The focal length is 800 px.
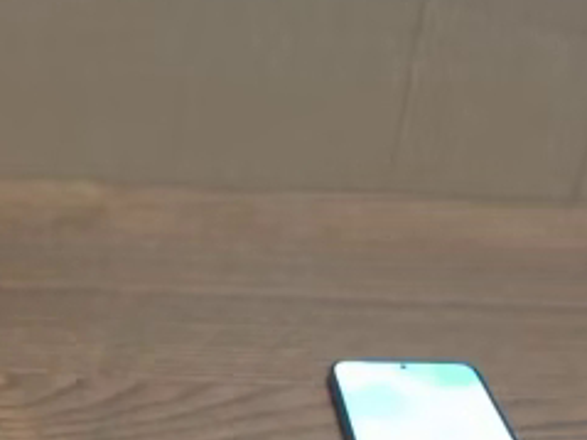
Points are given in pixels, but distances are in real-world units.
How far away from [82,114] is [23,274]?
164 millimetres

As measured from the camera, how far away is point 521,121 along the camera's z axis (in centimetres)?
63.8

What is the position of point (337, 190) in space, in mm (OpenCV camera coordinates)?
(32, -22, 638)

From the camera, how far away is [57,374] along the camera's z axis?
38.5cm

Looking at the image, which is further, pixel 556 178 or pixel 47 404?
pixel 556 178

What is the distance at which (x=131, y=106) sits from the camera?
0.593m

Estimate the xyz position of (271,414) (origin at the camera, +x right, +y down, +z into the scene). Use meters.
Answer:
(-0.011, 0.093, 0.379)

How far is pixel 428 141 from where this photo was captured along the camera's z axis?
635 millimetres

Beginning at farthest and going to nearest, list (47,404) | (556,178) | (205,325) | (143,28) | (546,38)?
1. (556,178)
2. (546,38)
3. (143,28)
4. (205,325)
5. (47,404)

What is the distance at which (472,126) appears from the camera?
63.5 centimetres

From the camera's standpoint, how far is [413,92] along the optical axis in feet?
2.027

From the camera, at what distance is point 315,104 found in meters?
0.612

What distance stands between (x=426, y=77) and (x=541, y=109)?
0.301 ft

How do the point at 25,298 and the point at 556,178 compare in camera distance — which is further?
the point at 556,178

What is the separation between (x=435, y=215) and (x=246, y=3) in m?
0.206

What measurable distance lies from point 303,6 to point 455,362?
27.8cm

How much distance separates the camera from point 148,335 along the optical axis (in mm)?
426
